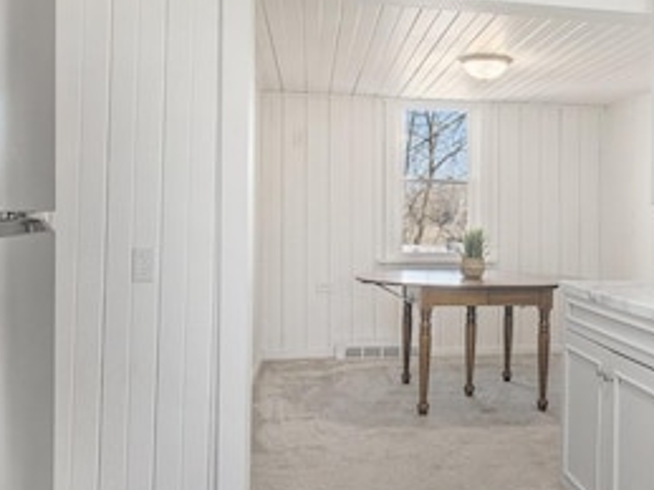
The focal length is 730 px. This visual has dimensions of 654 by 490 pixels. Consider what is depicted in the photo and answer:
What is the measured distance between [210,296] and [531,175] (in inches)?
167

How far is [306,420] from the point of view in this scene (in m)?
4.54

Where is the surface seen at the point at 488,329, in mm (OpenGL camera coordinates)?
(1470, -751, -6513)

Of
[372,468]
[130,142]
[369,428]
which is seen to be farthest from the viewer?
[369,428]

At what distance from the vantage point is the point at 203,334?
117 inches

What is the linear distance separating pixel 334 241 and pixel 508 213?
157 cm

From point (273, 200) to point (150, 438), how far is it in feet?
11.7

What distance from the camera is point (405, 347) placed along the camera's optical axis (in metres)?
5.49

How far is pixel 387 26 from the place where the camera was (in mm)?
3961

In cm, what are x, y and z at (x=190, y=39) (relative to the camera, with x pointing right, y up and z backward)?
(-50, 79, -290)

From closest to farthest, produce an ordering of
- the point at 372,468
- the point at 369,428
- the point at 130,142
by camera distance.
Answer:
the point at 130,142, the point at 372,468, the point at 369,428

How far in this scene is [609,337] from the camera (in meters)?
2.49

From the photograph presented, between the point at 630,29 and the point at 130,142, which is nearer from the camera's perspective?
the point at 130,142

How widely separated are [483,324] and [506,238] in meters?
0.79

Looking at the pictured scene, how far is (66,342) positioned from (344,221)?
3669 millimetres

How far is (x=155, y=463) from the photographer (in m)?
3.00

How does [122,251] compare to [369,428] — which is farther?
[369,428]

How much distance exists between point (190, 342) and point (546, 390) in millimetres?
2652

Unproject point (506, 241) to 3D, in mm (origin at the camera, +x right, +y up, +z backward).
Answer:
(1634, 35, -6472)

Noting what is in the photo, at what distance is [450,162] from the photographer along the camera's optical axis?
6508mm

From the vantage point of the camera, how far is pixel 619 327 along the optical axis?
2.41 metres

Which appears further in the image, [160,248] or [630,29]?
[630,29]

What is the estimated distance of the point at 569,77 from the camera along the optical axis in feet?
16.6
